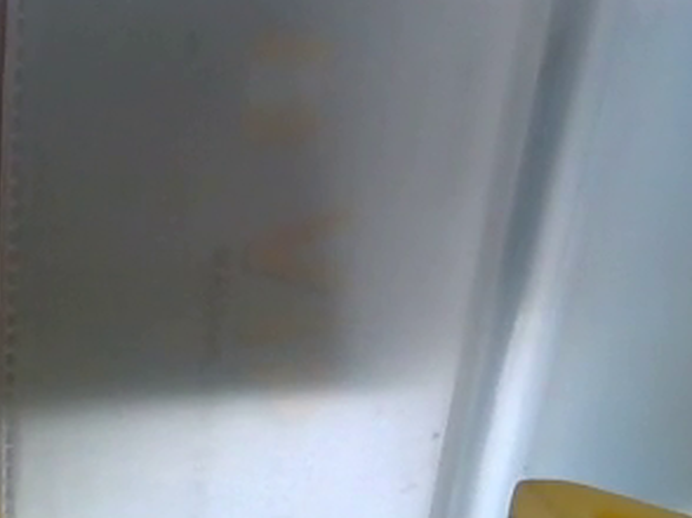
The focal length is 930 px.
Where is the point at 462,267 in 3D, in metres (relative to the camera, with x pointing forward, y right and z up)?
(0.114, 0.014, -0.001)

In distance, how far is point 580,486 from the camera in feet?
0.303

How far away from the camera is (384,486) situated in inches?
4.84

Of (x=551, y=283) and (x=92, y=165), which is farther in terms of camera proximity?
(x=551, y=283)

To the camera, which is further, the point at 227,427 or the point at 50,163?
the point at 227,427

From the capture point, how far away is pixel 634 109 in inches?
4.79

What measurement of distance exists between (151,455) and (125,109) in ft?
0.130

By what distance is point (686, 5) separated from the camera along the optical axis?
0.394ft

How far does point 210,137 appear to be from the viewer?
0.092m

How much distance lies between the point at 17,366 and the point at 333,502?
46 millimetres

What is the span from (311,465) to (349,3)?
0.055m

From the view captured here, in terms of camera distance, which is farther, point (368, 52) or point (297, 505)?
point (297, 505)

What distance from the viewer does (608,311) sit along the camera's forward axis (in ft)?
0.443

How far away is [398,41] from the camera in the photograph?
0.319ft

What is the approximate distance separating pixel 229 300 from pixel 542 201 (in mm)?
42

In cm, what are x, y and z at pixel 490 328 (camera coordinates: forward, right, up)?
(12.3, 1.8, -0.9)

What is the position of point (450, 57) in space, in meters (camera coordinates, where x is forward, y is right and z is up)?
(0.101, 0.011, 0.022)

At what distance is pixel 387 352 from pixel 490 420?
0.079ft

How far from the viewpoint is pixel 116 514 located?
104 millimetres

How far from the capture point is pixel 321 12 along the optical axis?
0.303 ft
